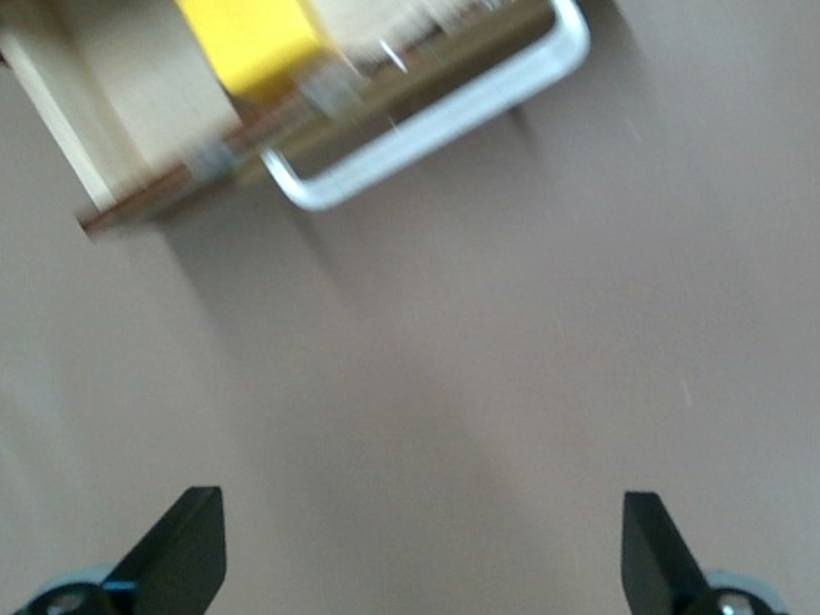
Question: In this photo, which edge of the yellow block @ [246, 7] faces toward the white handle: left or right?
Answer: right

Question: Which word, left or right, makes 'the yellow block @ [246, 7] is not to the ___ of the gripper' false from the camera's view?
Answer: left

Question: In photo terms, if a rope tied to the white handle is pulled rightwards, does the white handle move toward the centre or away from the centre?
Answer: away from the centre

